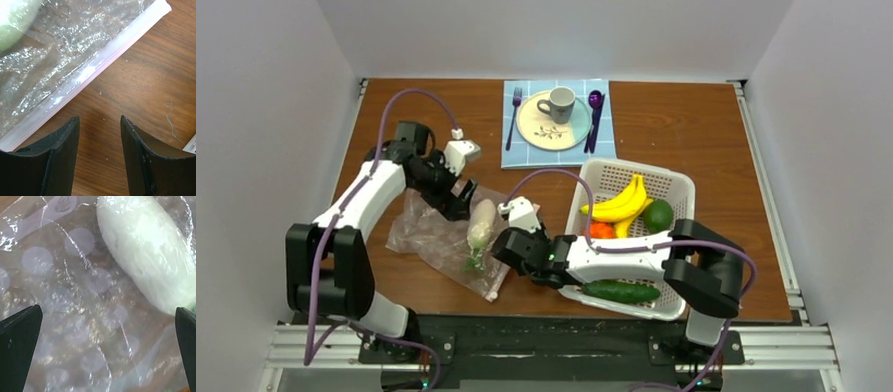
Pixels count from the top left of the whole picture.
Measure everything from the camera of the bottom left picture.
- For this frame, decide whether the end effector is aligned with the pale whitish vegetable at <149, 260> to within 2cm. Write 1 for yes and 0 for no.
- 0
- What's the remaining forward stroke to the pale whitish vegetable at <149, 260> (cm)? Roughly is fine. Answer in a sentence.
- For the fingertips to be even with the pale whitish vegetable at <149, 260>, the arm must advance 4cm.
